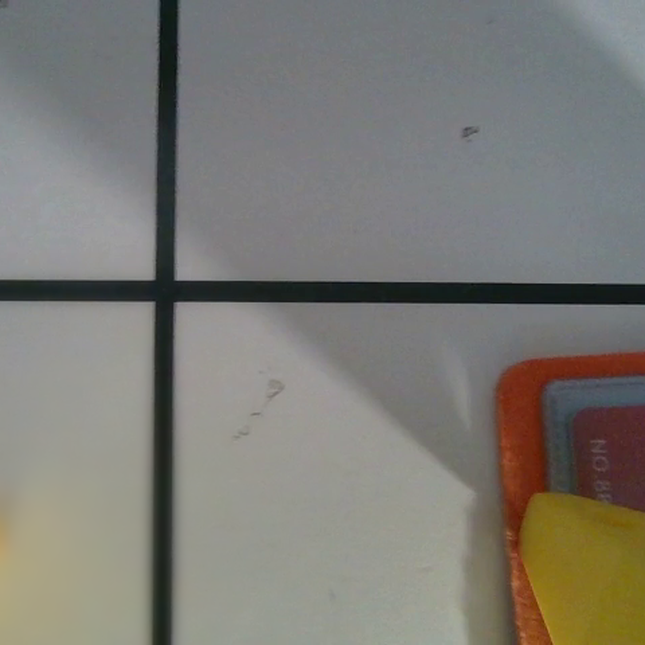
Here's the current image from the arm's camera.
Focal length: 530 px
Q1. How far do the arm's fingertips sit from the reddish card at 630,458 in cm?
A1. 6.8 cm.

